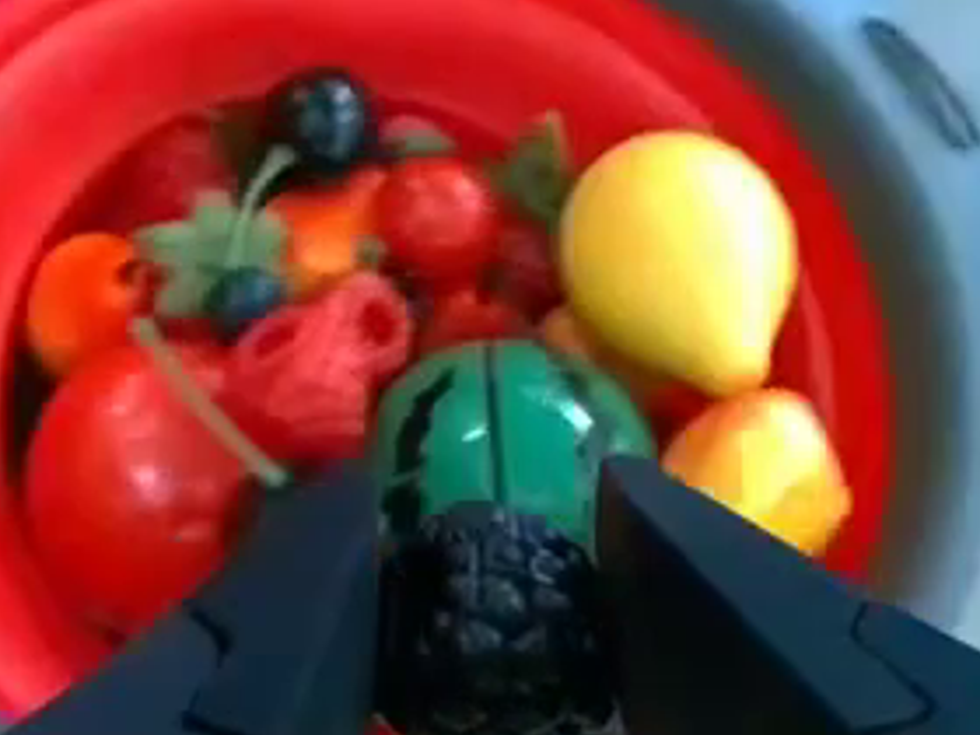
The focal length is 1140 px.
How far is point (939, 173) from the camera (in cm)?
20.8
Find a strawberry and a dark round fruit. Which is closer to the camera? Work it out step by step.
Strawberry: pixel (316, 355), depth ≈ 18.8 cm
Dark round fruit: pixel (316, 106), depth ≈ 22.7 cm
Depths: 18.8 < 22.7
Answer: strawberry
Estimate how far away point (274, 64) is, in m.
0.244
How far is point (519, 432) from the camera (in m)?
0.186
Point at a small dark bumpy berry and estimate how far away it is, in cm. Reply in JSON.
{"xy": [495, 677], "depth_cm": 9.5}
